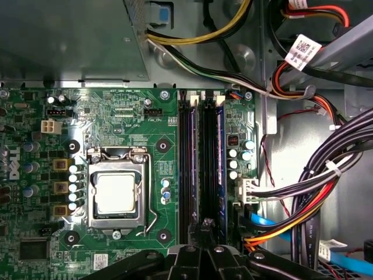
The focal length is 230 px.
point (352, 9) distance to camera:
6.5 in
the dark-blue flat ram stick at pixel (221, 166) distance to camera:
6.9 in
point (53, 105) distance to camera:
7.5 in
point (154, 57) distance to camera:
8.2 in
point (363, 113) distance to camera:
5.7 in
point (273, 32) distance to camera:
5.7 in
